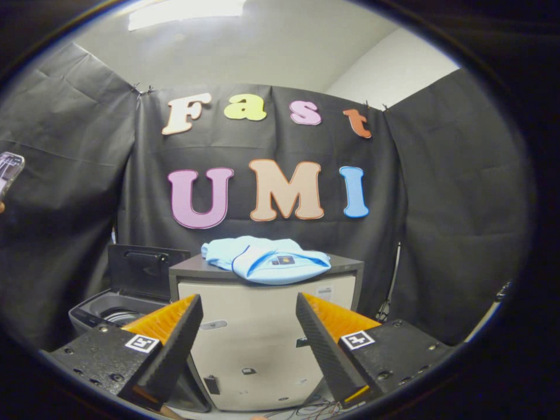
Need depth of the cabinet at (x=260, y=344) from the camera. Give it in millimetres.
290 mm.
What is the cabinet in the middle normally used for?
It is normally used for storing things.
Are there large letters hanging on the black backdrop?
Yes, there are.
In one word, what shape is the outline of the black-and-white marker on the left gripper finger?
Square
